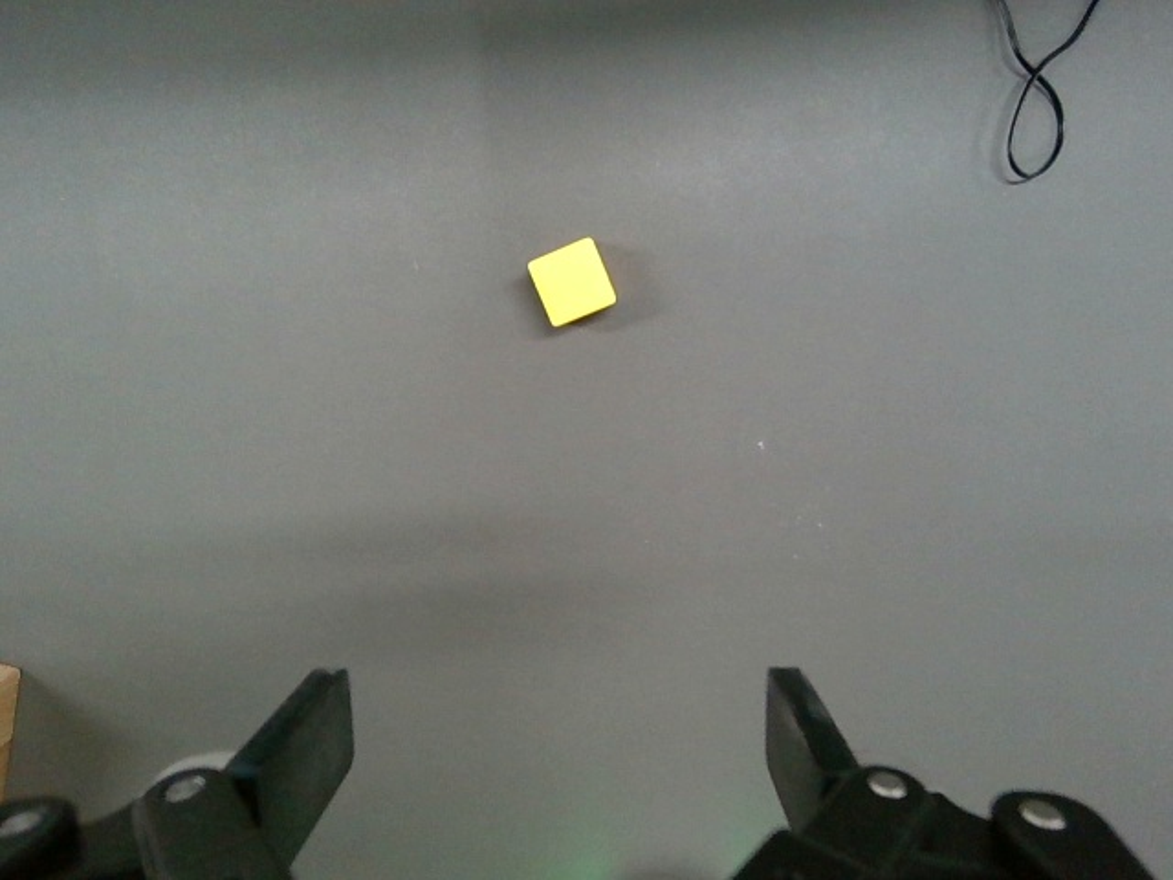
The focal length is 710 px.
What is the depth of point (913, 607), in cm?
60.1
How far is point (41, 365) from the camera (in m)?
0.583
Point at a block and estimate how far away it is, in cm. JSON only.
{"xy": [572, 283], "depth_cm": 50.5}
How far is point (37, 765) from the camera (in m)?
0.664
